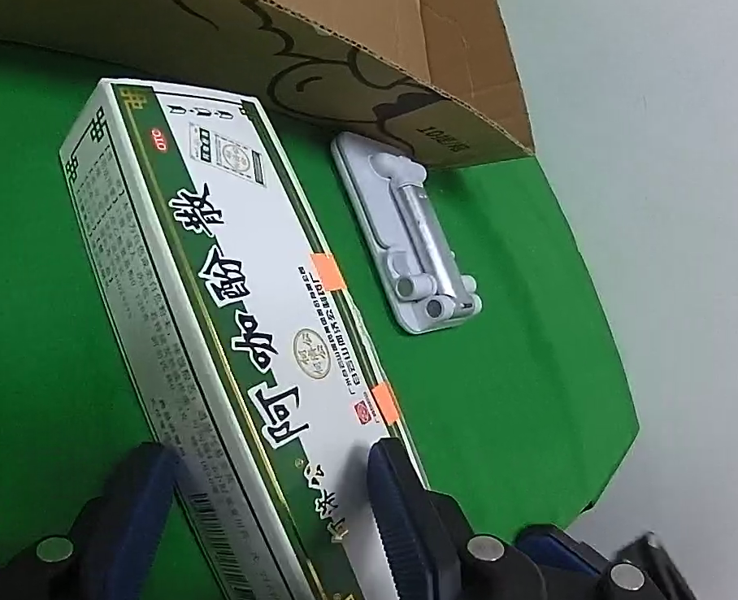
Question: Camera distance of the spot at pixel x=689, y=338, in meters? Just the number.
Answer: 0.592

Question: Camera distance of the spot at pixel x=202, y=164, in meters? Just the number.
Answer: 0.135

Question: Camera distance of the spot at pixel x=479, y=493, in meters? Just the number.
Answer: 0.246

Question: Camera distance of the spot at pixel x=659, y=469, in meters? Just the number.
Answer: 0.603

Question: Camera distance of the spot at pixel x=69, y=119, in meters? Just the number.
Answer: 0.136

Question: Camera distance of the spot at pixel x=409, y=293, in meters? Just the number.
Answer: 0.238

